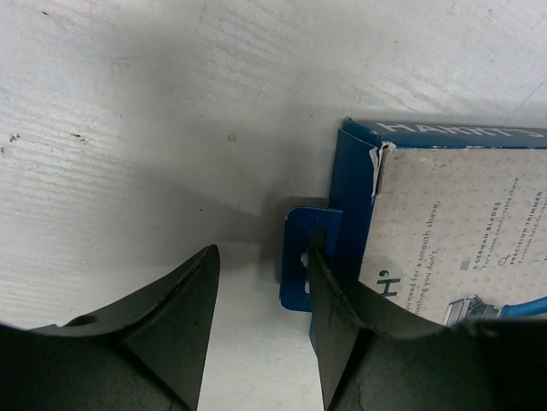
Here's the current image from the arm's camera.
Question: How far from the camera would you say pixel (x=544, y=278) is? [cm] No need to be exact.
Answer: around 16 centimeters

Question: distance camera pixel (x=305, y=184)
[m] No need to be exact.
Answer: around 0.15 meters

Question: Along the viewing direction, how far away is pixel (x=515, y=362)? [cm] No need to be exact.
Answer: around 3 centimeters

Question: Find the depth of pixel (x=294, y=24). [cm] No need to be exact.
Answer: around 12 centimeters

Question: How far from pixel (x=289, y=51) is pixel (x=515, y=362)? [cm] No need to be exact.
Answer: around 12 centimeters

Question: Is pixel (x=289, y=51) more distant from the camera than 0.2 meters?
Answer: nope

